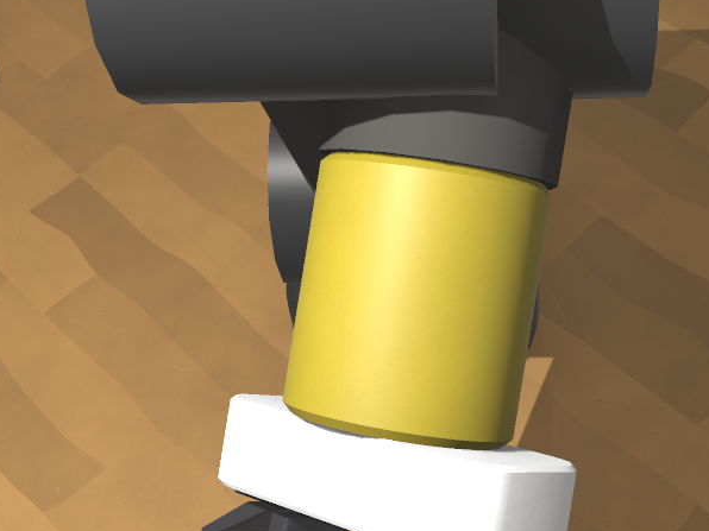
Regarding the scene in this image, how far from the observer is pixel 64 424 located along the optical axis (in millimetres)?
654

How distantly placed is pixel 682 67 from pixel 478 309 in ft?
1.478

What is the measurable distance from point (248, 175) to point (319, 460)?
0.390 m

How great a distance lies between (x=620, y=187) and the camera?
71.7cm

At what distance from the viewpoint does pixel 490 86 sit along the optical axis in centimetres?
35.1

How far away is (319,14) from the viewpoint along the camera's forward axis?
32.9cm

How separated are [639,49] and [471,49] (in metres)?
0.060

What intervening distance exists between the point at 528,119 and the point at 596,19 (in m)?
0.033

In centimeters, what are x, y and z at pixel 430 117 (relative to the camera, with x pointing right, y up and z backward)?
(2.1, 4.1, -36.5)

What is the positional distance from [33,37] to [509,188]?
1.853 ft

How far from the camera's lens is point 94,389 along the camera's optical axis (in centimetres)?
66.7

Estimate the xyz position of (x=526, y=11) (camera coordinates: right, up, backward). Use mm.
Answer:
(47, 70, -362)

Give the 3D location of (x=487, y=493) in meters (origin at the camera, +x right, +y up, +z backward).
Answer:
(0.035, -0.061, -0.350)

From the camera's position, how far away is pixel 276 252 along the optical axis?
573 millimetres

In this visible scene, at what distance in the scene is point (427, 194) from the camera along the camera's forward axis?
1.199 feet

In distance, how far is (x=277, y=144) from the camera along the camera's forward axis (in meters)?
0.561

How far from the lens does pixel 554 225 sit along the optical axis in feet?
2.310

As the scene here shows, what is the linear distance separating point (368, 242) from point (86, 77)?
0.501 metres
